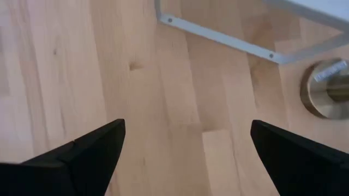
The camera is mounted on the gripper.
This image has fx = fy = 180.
What is the current distance between the fingertips and the brass-based bulb lamp at 327,87?
278 millimetres.
